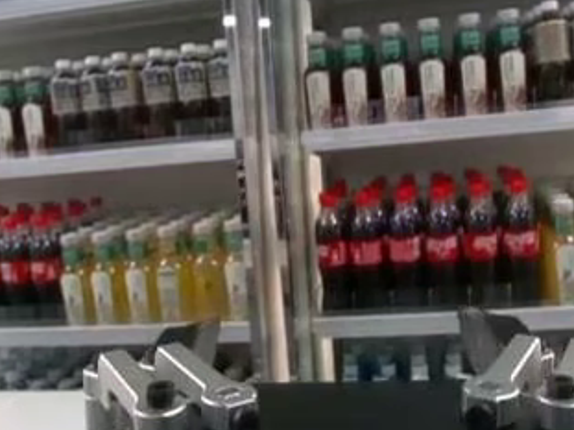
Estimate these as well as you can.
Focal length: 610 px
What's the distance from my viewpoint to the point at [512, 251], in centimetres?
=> Estimated at 109.3 cm.
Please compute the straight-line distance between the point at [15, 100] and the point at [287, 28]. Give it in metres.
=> Roughly 0.624 m.
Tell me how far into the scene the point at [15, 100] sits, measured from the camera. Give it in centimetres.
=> It's roughly 134.3 cm from the lens.
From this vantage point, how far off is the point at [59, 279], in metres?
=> The camera is 1.321 m from the point at [59, 279].
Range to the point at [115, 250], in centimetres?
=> The depth is 130.2 cm.
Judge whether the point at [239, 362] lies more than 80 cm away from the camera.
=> Yes.
